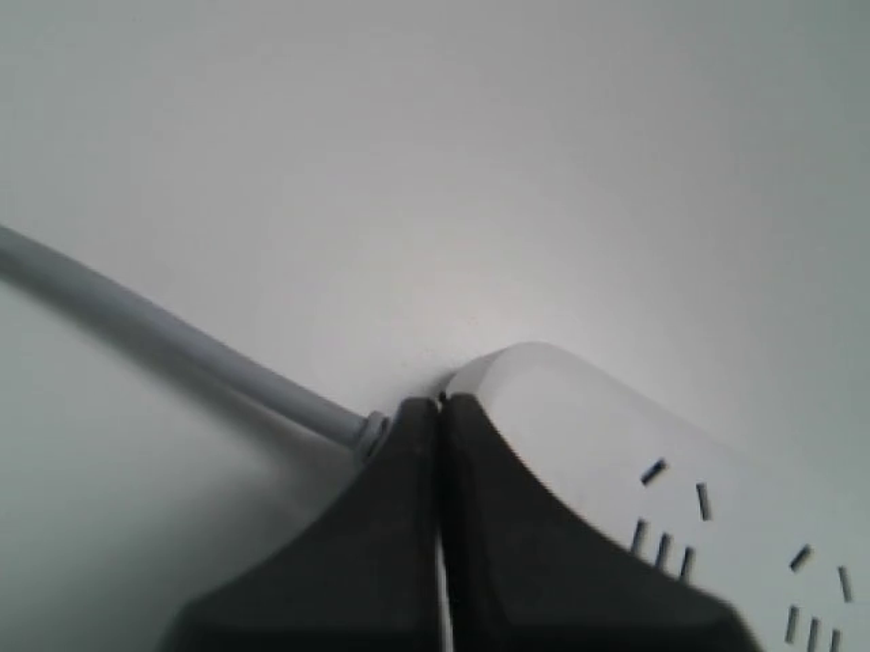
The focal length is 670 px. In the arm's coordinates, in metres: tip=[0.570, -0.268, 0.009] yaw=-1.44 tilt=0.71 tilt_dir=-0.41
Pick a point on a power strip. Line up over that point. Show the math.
Power strip: pixel (753, 535)
Where the gripper would land: (371, 470)
Offset right in the picture ≈ 0.076 m
Offset up in the picture ≈ -0.014 m
Picture right, in the arm's axes = (cos(yaw), sin(yaw)) = (cos(-1.44), sin(-1.44)) = (0.130, -0.991)
Picture up, in the arm's axes = (-sin(yaw), cos(yaw)) = (0.991, 0.130)
Move = offset right × picture right + offset up × picture up = 0.076 × (0.130, -0.991) + (-0.014) × (0.991, 0.130) = (-0.004, -0.077) m
Target = tip + move = (0.570, -0.268) + (-0.004, -0.077) = (0.566, -0.345) m
Distance to move = √((-0.004)² + (-0.077)²) = 0.077 m
Lined up to begin with (within 0.02 m)? 0.077 ≥ 0.02, so no
